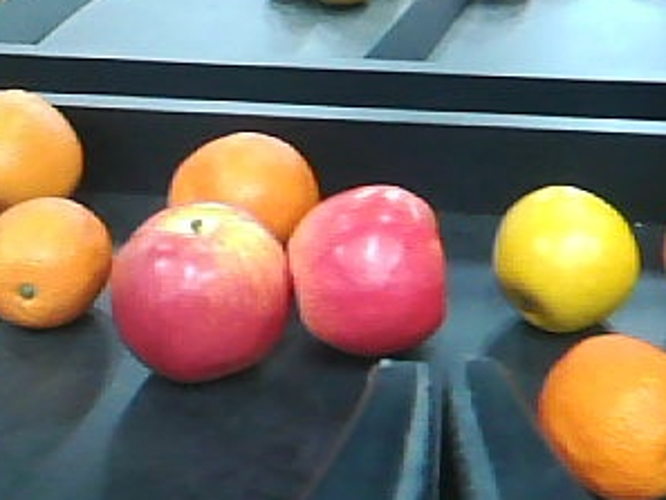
From where the picture was taken, pixel column 438, row 41 is about 1128 mm away.
The z-distance from the camera to pixel column 86, row 368 is 637 mm.
Pixel column 37, row 312 sits 654 mm from the camera.
From the viewpoint of this photo, pixel column 34, row 404 is 609 mm away.
